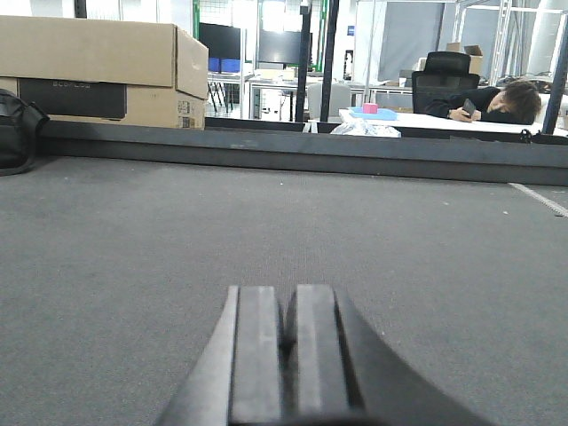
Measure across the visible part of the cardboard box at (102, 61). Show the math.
True span ~ 20.7 cm
Edges: (100, 120), (105, 20)
Span in pixels = sqrt((105 - 100)**2 + (120 - 20)**2) = 100 px
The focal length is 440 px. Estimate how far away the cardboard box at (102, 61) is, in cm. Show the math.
Distance from the camera = focal length * true span / span in pixels = 440 * 20.7 / 100 = 91.1 cm
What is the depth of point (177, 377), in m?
0.324
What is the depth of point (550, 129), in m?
1.684
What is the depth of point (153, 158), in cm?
95.7
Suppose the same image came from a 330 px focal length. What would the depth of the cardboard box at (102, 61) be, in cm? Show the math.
Distance from the camera = focal length * true span / span in pixels = 330 * 20.7 / 100 = 68.3 cm
